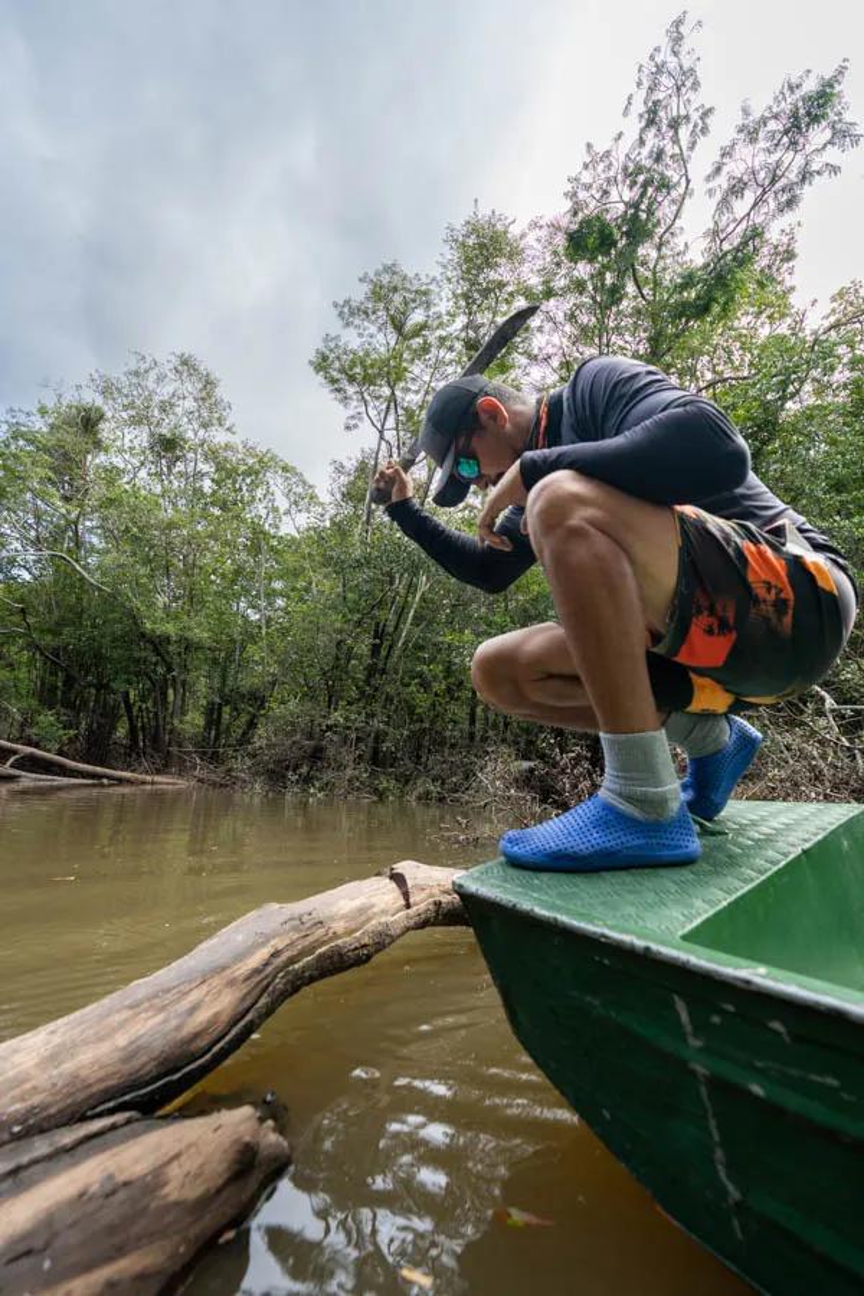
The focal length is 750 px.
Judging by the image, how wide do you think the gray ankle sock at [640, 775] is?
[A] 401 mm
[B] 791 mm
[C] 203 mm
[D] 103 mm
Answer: [D]
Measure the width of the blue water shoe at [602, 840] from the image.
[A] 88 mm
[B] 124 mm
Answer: [A]
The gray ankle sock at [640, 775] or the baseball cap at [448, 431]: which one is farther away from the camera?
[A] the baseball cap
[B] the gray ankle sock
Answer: [A]
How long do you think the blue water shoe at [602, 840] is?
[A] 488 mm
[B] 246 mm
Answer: [B]
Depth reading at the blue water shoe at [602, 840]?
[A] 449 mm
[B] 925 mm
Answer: [B]
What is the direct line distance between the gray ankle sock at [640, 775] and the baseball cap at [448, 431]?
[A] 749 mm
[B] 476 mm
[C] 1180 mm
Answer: [A]
